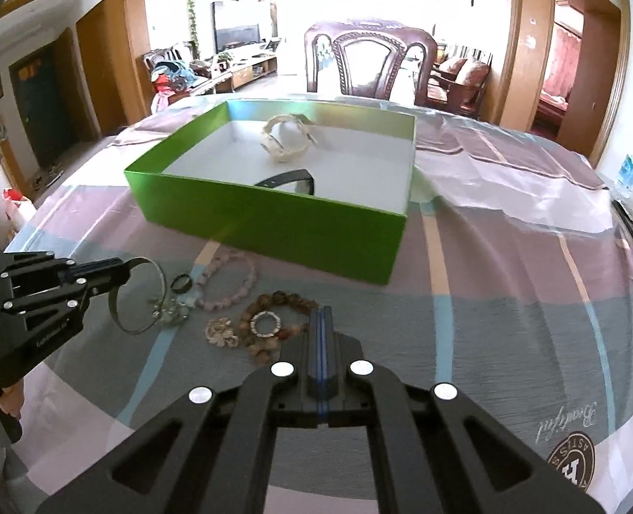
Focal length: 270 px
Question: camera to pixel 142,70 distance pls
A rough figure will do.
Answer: 204 centimeters.

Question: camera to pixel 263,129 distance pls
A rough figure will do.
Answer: 32 centimeters.

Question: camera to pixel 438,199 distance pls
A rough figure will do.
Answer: 27 centimeters.

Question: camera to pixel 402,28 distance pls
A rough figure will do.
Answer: 59 centimeters.

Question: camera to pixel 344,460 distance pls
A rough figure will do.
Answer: 13 centimeters.

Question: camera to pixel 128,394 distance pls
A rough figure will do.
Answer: 15 centimeters.

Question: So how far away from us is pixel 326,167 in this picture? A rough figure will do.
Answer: The depth is 32 centimeters.

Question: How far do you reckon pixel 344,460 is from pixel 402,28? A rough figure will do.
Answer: About 100 centimeters, straight-line.

